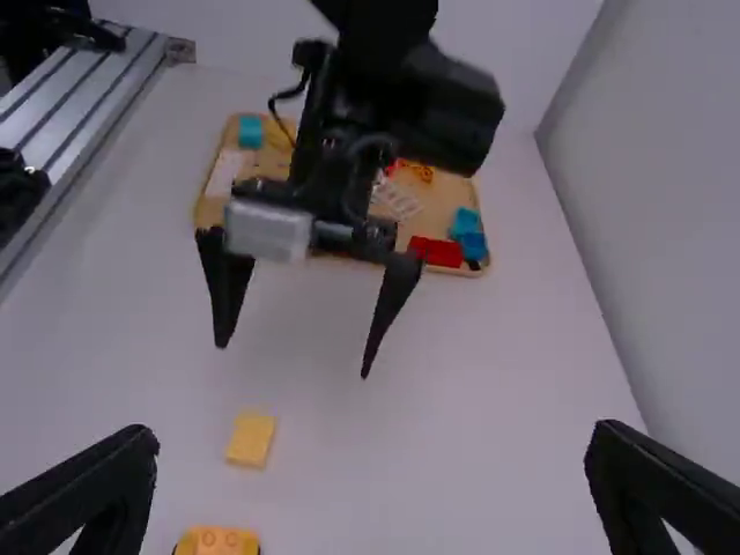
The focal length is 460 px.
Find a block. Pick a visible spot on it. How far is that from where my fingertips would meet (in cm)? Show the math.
Where the fingertips would meet: at (374, 449), depth ~ 9.5 cm
Block: at (250, 442), depth ~ 38.2 cm
Ahead = object depth - fingertip depth = 38.2 - 9.5 = 28.7 cm
Right of the fingertips ~ -10.3 cm
Down from the fingertips ~ 10.0 cm
Straight-line distance = sqrt(ahead**2 + right**2 + down**2) = sqrt(28.7**2 + (-10.3)**2 + 10.0**2) = 32.1 cm
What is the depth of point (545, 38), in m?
0.731
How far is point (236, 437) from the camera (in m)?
0.383
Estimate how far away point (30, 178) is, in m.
0.452
